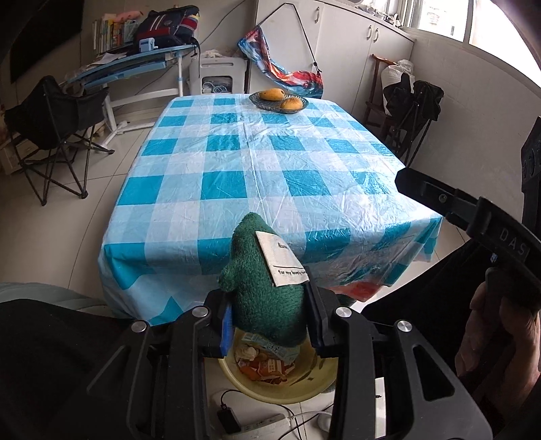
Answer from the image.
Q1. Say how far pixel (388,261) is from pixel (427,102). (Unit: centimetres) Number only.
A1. 105.4

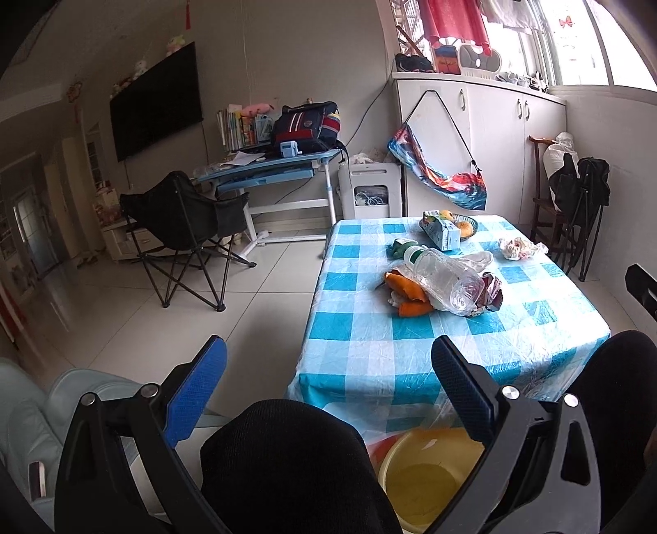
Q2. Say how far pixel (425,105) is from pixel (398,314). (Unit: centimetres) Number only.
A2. 125.7

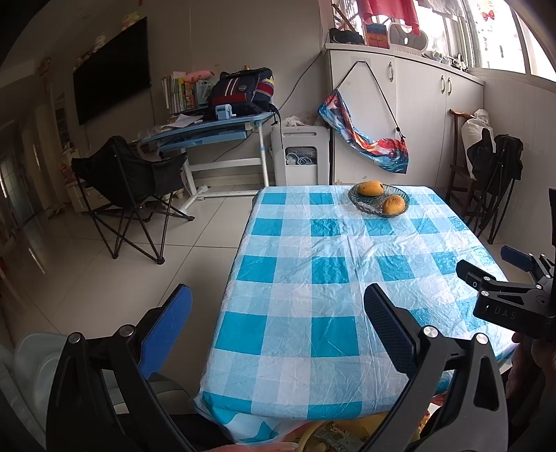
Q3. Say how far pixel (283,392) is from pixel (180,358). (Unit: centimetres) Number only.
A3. 60.4

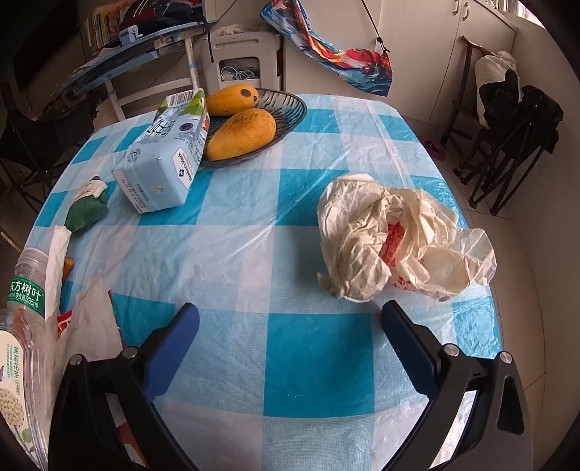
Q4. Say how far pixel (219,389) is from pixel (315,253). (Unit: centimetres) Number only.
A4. 9.2

